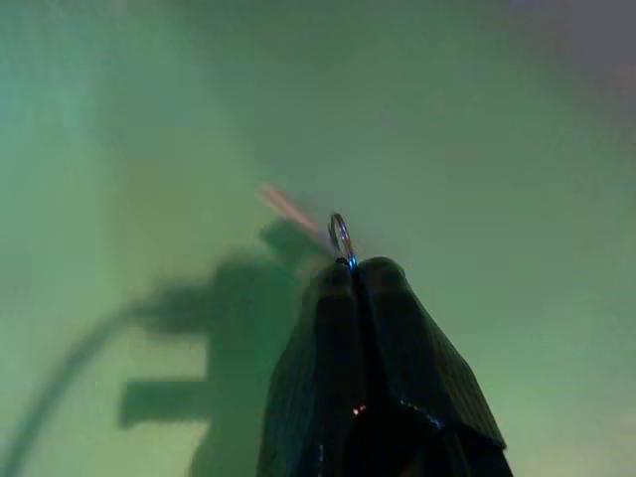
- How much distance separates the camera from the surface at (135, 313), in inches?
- Maybe 6.1 in.
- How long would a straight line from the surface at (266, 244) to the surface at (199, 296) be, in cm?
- About 3.5 cm.
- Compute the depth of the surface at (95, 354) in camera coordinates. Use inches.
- Roughly 5.8 in.
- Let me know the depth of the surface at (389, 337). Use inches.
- Somewhere near 2.6 in.
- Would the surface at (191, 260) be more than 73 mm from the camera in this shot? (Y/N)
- Y.
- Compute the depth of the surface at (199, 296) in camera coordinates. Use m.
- Roughly 0.162 m.
